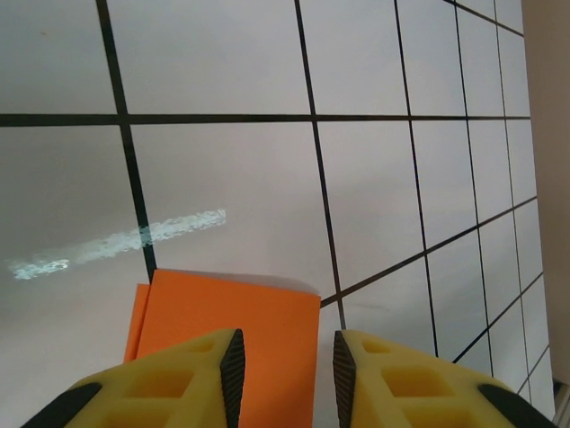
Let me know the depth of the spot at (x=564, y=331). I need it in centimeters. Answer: 50.9 cm
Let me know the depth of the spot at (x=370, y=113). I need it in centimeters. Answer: 22.7 cm
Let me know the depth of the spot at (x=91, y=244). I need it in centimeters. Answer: 12.1 cm
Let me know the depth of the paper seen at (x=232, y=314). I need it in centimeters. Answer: 15.6 cm
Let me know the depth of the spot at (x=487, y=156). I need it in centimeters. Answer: 35.1 cm
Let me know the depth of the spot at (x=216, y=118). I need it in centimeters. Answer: 15.4 cm
